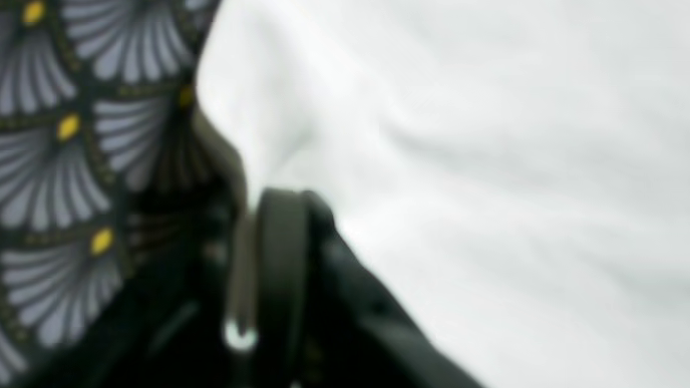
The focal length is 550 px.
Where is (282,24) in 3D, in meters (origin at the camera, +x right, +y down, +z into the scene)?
(-0.015, -0.039, 0.133)

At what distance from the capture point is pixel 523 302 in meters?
0.147

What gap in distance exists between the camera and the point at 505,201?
0.149 meters

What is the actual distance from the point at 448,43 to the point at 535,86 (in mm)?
27

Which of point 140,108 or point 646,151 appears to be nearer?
point 140,108

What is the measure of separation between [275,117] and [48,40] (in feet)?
0.178

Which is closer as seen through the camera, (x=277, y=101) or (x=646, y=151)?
(x=277, y=101)

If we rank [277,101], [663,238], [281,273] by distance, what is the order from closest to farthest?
1. [281,273]
2. [277,101]
3. [663,238]

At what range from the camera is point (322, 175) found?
12.8 centimetres

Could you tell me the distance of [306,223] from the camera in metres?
0.102

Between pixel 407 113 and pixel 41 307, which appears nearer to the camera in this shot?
pixel 41 307

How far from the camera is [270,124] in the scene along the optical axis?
124 mm

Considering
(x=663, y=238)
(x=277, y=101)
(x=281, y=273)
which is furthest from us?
(x=663, y=238)

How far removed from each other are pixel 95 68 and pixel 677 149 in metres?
0.164

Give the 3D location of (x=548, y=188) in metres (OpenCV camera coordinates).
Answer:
(0.052, -0.001, 0.154)

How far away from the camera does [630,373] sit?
154 millimetres

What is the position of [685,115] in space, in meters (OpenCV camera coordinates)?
(0.098, -0.022, 0.182)

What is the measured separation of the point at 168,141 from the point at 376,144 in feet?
0.163

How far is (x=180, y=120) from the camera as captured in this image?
12.7 cm

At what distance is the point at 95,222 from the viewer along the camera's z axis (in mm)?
116

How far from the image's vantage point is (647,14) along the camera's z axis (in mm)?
183

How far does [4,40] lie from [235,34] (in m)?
0.052

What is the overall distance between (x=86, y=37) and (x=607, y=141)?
5.43 inches
